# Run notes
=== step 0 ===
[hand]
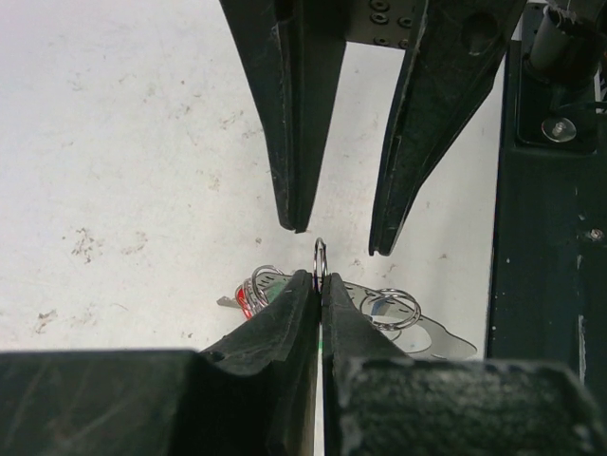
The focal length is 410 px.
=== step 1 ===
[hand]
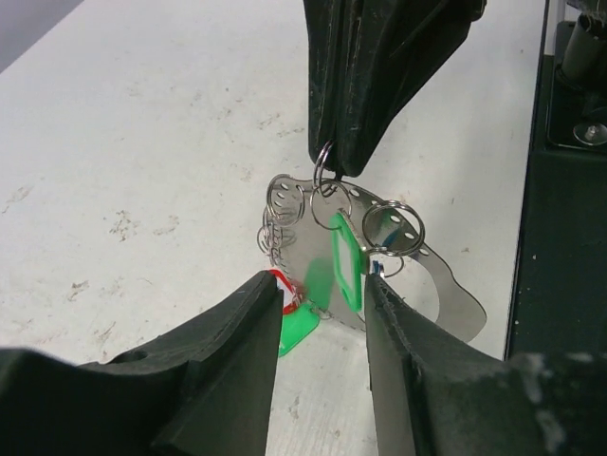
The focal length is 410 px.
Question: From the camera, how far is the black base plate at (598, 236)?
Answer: It's roughly 11.9 in from the lens.

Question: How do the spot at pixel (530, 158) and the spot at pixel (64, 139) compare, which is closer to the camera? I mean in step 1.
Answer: Closer: the spot at pixel (530, 158)

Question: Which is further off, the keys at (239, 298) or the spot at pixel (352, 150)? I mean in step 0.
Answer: The farther one is the spot at pixel (352, 150).

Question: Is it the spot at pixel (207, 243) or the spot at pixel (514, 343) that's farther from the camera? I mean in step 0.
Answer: The spot at pixel (207, 243) is further away.

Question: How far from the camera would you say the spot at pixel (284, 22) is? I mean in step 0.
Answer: About 4.3 in.

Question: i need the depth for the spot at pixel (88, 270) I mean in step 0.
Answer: It's 14.6 in away.

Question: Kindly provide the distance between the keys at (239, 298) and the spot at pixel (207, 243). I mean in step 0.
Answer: I'd say 2.5 in.

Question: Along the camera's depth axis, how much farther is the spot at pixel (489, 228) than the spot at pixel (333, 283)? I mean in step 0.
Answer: That's about 8.2 in.

